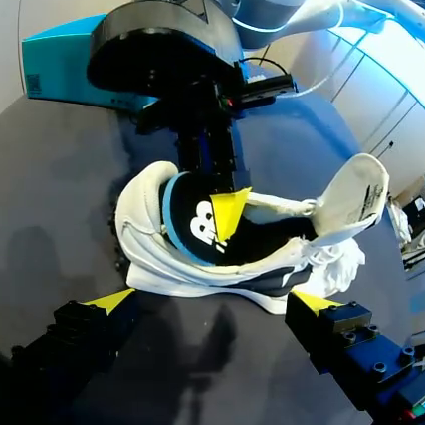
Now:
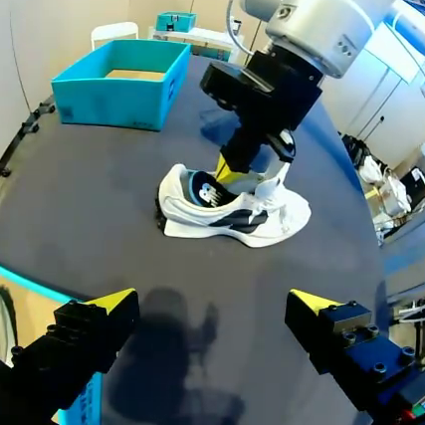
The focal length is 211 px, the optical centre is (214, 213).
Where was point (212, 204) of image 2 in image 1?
[217, 252]
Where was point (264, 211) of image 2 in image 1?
[309, 265]
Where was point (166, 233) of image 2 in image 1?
[129, 283]
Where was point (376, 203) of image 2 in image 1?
hidden
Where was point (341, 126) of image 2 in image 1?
hidden
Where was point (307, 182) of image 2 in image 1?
hidden
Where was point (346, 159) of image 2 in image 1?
hidden
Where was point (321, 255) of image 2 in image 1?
hidden
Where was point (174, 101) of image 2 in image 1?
hidden
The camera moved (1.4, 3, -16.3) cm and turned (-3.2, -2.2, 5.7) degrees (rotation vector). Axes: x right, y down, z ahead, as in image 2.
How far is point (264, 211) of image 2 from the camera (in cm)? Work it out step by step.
Same point in image 1: (309, 265)
Lens distortion: too large to triangulate
Depth ≈ 33.3 cm
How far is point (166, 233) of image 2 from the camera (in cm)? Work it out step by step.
Same point in image 1: (129, 283)
Lens distortion: too large to triangulate
Depth ≈ 35.4 cm
